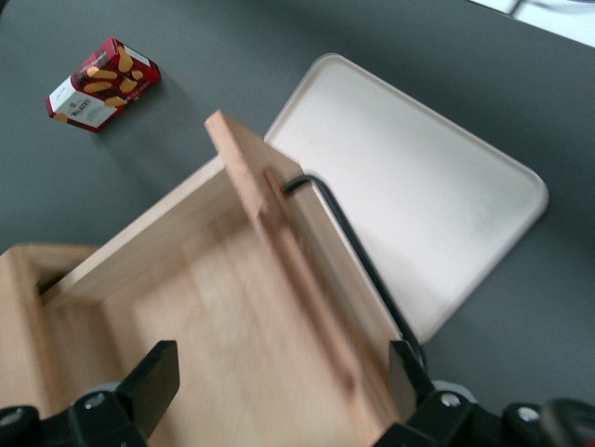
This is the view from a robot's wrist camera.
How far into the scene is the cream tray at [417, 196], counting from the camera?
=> 20 inches.
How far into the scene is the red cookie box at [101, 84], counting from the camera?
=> 25 inches.
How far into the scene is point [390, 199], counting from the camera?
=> 20 inches.
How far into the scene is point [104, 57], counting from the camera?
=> 24 inches.
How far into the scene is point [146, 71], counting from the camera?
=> 26 inches.
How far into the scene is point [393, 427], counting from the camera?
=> 3 inches.
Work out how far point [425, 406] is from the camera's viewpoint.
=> 4 inches.
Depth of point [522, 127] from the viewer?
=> 18 inches.
